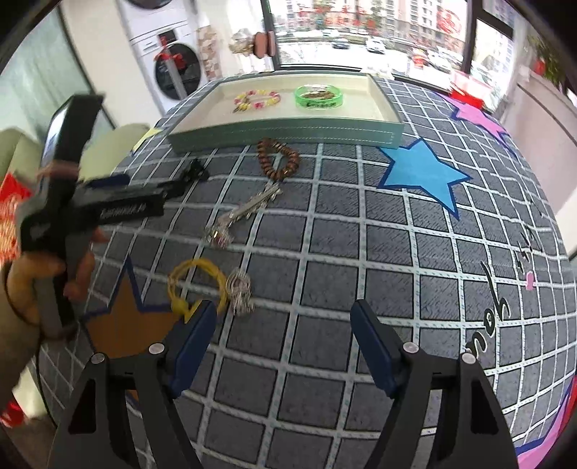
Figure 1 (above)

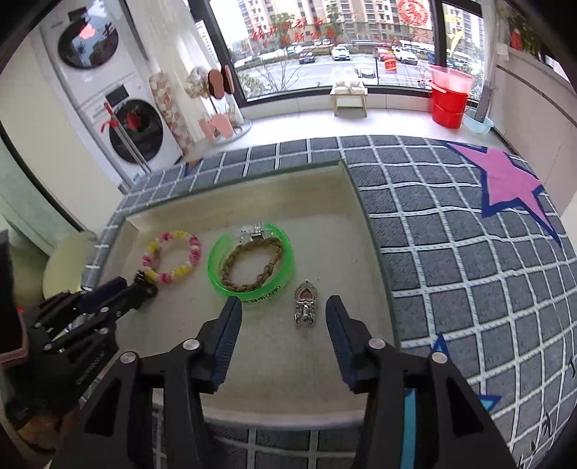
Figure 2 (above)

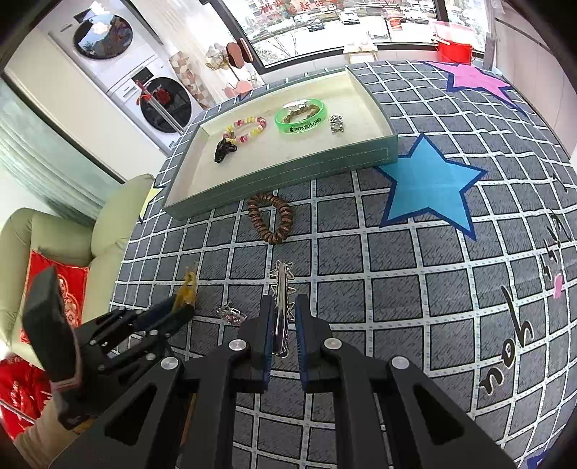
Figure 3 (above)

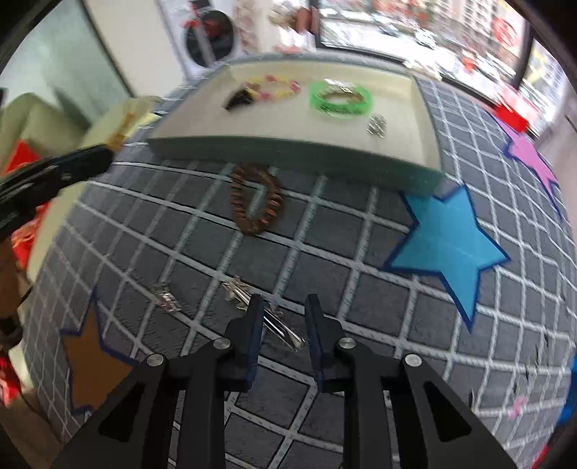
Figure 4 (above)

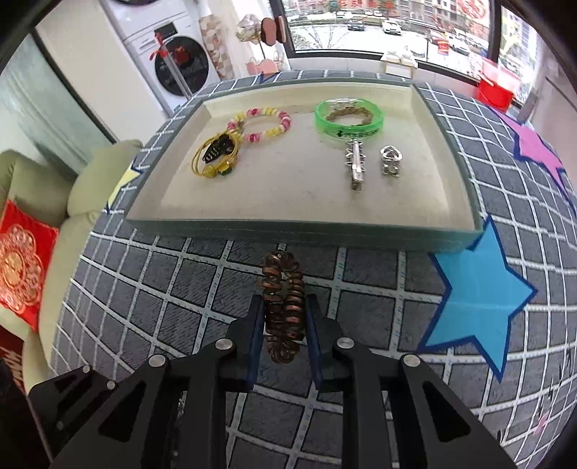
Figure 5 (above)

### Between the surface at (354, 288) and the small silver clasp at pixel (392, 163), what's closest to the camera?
the surface at (354, 288)

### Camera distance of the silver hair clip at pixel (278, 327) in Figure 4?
about 128 mm

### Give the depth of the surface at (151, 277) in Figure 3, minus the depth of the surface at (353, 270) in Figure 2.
98 mm

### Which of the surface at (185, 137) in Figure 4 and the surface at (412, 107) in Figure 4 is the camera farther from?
the surface at (412, 107) in Figure 4

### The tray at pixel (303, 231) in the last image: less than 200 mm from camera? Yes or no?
yes

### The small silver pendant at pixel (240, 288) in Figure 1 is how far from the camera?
about 150 mm

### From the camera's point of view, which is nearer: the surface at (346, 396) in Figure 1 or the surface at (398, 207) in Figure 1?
the surface at (346, 396) in Figure 1

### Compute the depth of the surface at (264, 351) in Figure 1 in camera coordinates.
about 131 mm

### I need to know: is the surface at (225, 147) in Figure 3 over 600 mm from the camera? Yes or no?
no

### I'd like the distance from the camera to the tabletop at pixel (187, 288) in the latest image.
about 162 mm

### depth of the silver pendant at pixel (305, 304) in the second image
about 154 mm

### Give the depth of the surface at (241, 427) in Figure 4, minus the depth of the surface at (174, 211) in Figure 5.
-99 mm

